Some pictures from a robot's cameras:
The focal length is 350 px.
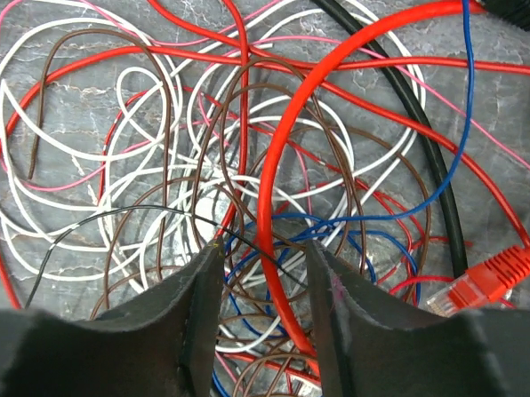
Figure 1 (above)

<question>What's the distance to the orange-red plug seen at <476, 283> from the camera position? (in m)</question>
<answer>0.135</answer>
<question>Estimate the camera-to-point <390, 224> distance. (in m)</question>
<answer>0.155</answer>
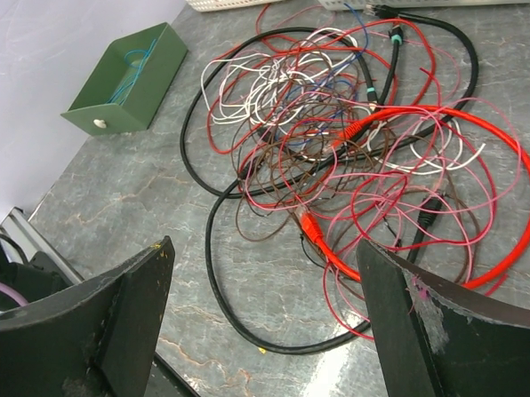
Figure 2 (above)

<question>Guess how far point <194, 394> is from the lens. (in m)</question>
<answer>0.323</answer>
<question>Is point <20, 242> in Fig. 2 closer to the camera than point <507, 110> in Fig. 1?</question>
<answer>no</answer>
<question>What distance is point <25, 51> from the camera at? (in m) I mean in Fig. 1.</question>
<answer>0.175</answer>
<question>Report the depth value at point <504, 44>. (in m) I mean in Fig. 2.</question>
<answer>0.330</answer>
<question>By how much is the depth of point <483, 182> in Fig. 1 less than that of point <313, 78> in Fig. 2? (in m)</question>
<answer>0.284</answer>
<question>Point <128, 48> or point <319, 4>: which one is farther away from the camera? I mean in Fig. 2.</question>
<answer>point <128, 48></answer>
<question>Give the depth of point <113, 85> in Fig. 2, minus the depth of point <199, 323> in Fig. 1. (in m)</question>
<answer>0.631</answer>
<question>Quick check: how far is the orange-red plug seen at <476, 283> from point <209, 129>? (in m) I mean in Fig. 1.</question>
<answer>0.124</answer>
